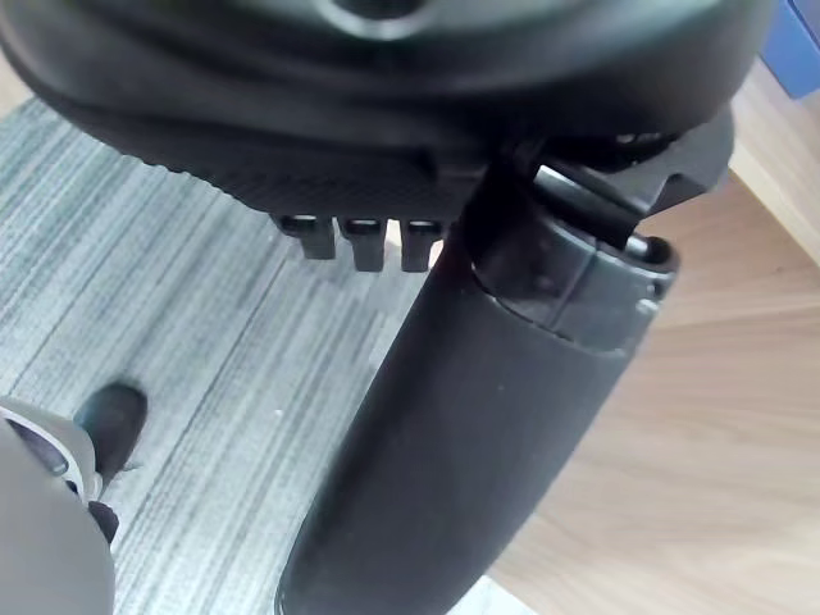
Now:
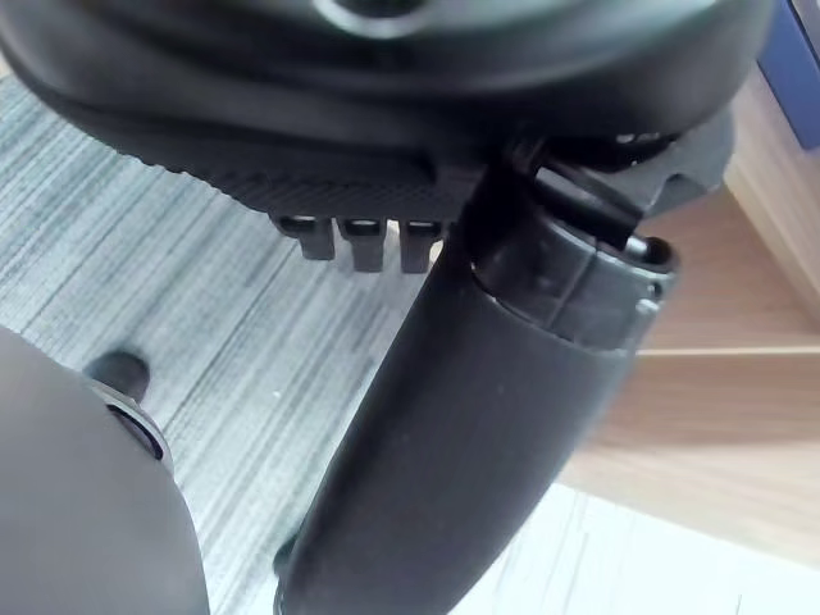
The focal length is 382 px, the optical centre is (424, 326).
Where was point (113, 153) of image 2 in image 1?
[96, 190]
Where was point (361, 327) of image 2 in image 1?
[358, 336]
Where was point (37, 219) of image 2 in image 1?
[27, 264]
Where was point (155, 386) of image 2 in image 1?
[155, 416]
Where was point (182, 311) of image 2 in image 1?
[176, 339]
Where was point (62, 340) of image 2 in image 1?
[61, 379]
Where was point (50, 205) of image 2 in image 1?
[38, 249]
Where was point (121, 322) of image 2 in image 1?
[116, 355]
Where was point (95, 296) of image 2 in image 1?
[89, 333]
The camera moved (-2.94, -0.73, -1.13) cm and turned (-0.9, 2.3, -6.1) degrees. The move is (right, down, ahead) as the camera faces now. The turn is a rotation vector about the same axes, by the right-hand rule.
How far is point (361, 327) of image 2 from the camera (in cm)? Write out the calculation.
In image 1: (358, 336)
Lens distortion: small
With the camera's turn undone = (358, 336) rotated by (0.9, -2.3, 6.1) degrees = (342, 322)
Parallax in x = 342 - 361 = -19 px
Pixels from centre = 342 - 424 = -82 px
Depth = (focal length * move right - pixels from centre * move ahead) / parallax = (382 * (-2.94) - (-82) * (-1.13)) / (-19) = (-1123.08 - 92.66) / (-19) = -1215.74 / (-19) = 64.0 cm
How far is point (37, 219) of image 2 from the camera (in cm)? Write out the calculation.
In image 1: (27, 264)
Lens distortion: small
With the camera's turn undone = (27, 264) rotated by (0.9, -2.3, 6.1) degrees = (2, 210)
Parallax in x = 2 - 37 = -35 px
Pixels from centre = 2 - 424 = -422 px
Depth = (focal length * move right - pixels from centre * move ahead) / parallax = (382 * (-2.94) - (-422) * (-1.13)) / (-35) = (-1123.08 - 476.86) / (-35) = -1599.94 / (-35) = 45.7 cm
